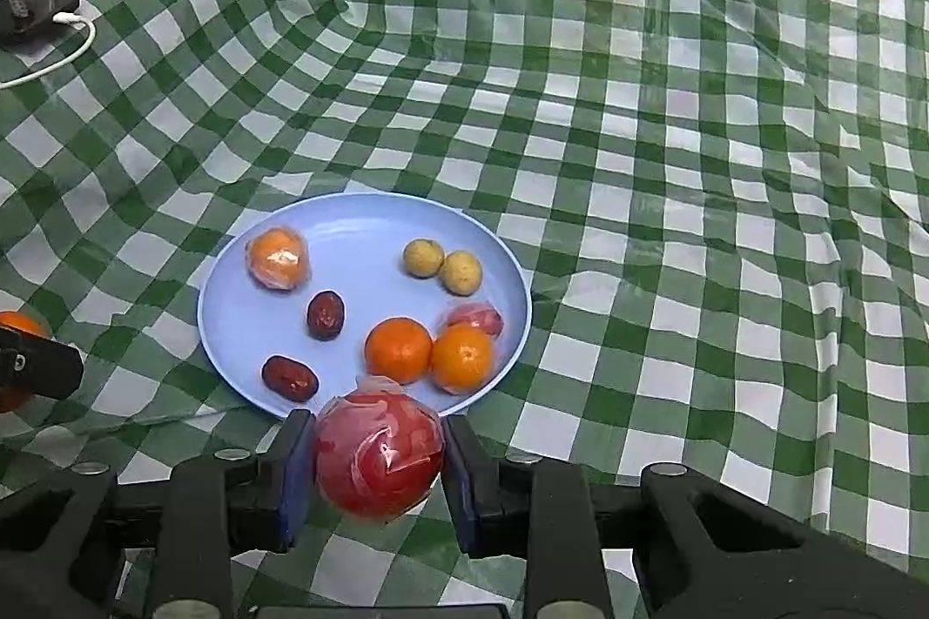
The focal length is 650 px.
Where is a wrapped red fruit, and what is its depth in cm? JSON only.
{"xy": [380, 457], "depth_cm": 12.7}
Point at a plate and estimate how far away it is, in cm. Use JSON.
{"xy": [352, 233], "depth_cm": 44.7}
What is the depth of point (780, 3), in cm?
52.3
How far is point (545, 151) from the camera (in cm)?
52.9
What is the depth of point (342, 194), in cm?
45.0
